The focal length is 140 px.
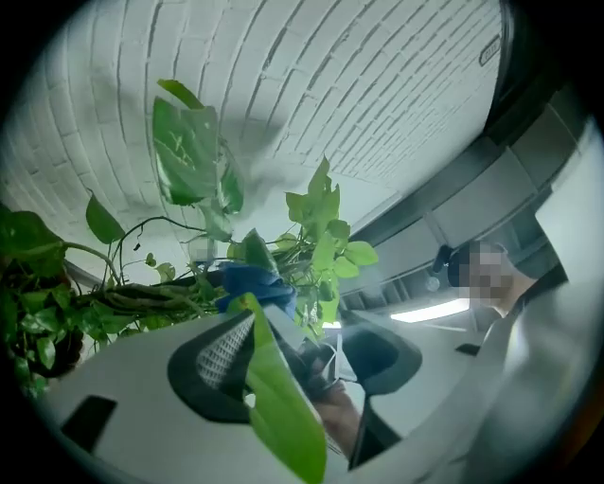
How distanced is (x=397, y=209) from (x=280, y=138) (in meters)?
2.35

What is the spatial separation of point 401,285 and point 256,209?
264.4 cm

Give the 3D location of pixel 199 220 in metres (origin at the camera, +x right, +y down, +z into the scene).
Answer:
(-0.479, -0.103, 0.580)

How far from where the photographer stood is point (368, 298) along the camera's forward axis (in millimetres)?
2779

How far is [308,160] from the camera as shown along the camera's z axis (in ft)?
1.81

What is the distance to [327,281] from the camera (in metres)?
0.54

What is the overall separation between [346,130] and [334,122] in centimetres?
7.9

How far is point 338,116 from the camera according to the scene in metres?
0.40

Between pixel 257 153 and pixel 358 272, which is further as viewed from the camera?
pixel 358 272

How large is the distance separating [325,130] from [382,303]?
3.06m

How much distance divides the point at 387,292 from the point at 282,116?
2976mm

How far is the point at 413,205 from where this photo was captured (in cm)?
186.0

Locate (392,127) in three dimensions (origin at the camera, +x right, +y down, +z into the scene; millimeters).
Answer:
(438, -554, 515)

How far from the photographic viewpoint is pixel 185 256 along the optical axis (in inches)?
30.89

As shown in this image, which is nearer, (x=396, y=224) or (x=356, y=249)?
(x=356, y=249)

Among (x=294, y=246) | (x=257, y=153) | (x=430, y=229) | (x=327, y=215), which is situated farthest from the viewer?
(x=430, y=229)

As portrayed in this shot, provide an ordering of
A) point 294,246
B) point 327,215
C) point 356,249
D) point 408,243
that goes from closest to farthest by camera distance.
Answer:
1. point 327,215
2. point 294,246
3. point 356,249
4. point 408,243

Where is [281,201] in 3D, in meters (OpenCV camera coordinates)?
(-0.107, -0.215, 0.732)

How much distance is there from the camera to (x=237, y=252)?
0.54 m

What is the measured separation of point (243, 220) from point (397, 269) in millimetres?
2186

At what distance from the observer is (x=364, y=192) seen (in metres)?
1.08

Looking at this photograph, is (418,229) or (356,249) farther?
(418,229)

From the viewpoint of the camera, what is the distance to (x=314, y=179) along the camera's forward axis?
0.48m
